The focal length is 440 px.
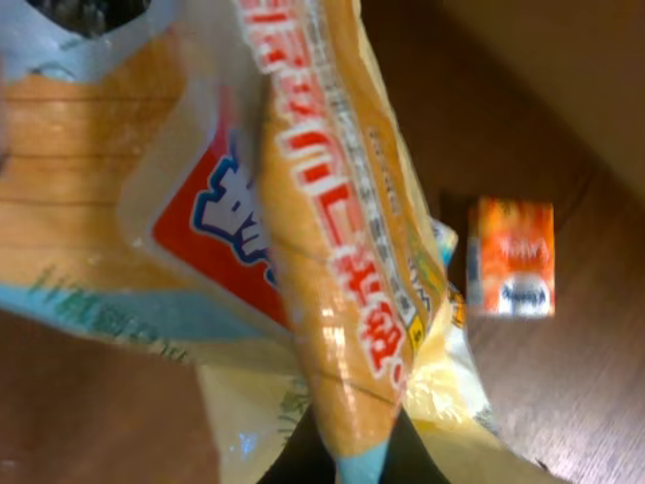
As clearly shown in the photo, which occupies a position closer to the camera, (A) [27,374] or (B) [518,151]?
(A) [27,374]

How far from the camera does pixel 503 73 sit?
13.73 inches

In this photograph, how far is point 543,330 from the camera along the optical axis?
304 millimetres

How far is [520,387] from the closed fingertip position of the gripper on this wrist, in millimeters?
246

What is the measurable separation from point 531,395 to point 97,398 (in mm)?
276

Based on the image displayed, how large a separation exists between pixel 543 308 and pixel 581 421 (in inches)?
3.77

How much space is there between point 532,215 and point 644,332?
0.145 metres

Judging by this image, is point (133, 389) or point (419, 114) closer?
point (133, 389)

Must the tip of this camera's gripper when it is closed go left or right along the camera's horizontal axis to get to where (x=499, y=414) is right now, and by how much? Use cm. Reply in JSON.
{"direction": "right", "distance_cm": 11.3}

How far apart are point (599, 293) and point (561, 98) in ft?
0.522

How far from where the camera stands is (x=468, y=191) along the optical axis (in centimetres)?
32.1

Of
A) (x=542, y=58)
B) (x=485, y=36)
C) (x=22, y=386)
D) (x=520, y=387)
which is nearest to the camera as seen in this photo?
(x=22, y=386)

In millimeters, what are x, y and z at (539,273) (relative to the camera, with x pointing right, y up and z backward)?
(139, -20, -269)

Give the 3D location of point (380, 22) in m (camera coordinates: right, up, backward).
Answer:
(0.047, 0.176, -0.345)

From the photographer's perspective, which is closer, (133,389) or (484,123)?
(133,389)

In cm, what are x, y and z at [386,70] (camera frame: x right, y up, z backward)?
(5.0, 13.3, -33.5)

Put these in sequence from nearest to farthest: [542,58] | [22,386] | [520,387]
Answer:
[22,386] → [520,387] → [542,58]

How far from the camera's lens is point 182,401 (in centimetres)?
26.3

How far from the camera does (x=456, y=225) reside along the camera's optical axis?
312 millimetres

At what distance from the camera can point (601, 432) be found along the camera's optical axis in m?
0.292

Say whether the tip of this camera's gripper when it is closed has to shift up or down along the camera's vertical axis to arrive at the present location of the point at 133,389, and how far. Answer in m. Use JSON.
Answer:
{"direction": "down", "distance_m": 0.051}

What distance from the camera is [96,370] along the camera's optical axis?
0.858 ft

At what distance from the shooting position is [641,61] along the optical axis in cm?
27.5

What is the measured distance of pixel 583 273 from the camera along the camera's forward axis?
0.319 metres

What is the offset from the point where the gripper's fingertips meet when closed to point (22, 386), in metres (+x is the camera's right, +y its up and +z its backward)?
(-0.174, -0.046, -0.160)

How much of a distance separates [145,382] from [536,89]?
36.0 centimetres

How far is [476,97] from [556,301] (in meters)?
0.171
